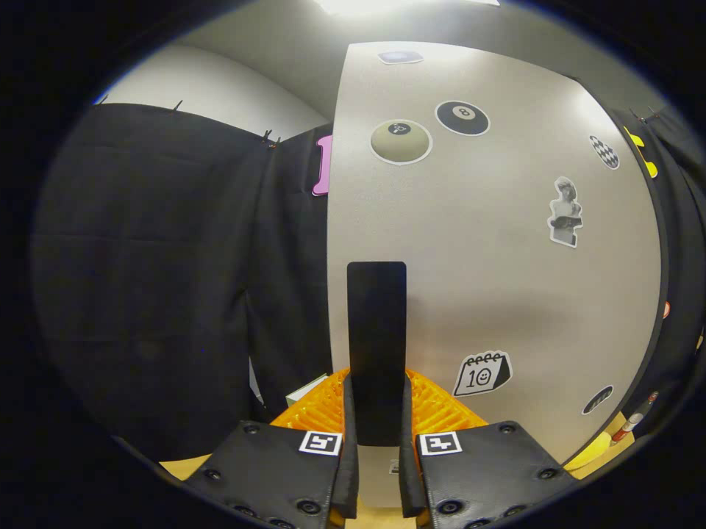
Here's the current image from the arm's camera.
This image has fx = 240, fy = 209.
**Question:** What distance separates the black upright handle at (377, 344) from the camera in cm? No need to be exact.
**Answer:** about 13 cm

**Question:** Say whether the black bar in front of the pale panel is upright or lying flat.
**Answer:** Upright.

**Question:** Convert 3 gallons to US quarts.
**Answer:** 3 US gallons is equal to 12 US quarts.

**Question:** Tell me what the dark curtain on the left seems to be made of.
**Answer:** It seems to be made of black fabric.

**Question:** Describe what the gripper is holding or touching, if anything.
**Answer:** The gripper appears to be holding a flat black bar between its fingers.

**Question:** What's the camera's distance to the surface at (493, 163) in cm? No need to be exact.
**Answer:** about 16 cm

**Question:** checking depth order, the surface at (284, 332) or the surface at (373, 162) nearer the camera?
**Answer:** the surface at (373, 162)

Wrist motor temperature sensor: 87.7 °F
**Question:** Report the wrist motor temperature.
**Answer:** 87.7 °F

